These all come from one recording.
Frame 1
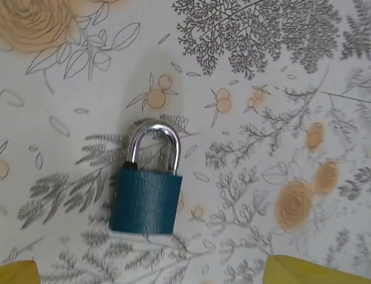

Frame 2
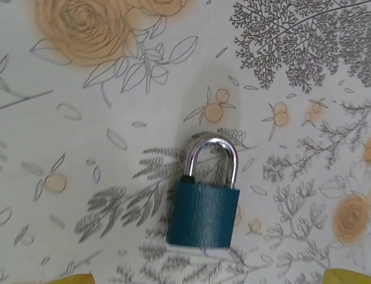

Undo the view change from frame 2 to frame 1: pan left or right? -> Left
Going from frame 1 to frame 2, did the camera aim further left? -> Yes
